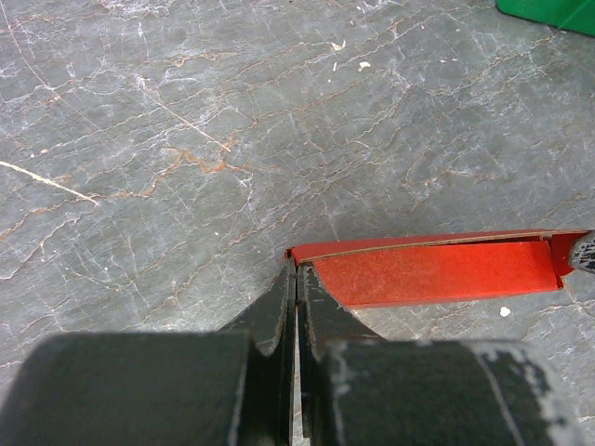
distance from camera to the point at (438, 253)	158 mm.
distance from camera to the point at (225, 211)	236 mm.
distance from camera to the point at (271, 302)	101 mm.
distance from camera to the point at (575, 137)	284 mm.
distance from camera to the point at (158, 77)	251 mm.
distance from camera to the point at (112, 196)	229 mm.
